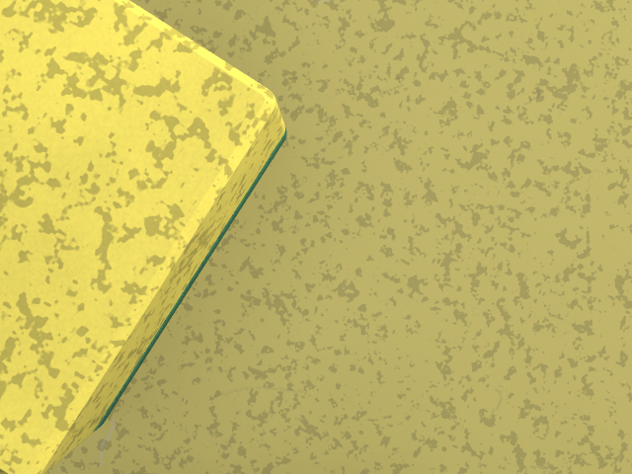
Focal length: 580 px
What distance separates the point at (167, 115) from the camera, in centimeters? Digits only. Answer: 11.7
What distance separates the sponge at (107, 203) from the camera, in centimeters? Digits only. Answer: 11.8
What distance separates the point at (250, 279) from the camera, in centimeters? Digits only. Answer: 15.6
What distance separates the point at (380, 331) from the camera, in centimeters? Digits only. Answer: 15.6
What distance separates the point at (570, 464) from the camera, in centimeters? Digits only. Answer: 15.5
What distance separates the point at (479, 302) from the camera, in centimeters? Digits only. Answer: 15.6
